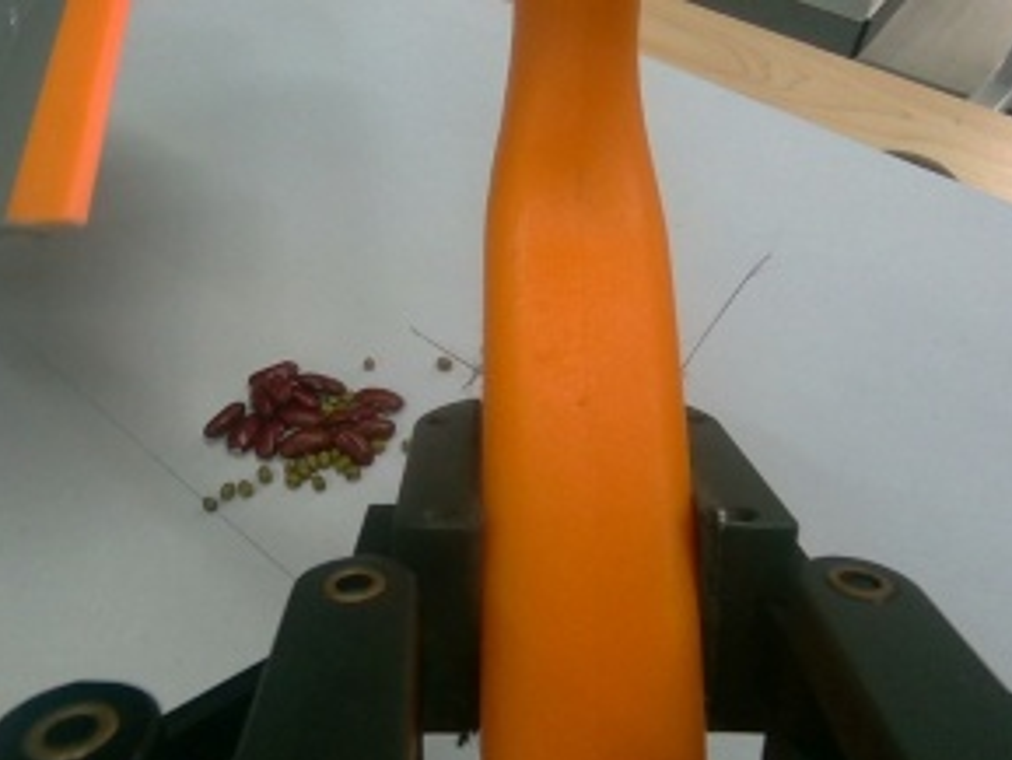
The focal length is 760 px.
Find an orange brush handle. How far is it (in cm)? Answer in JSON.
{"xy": [593, 684], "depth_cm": 7.6}
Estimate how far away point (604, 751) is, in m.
0.073
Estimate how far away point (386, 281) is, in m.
0.287
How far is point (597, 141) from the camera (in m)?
0.105
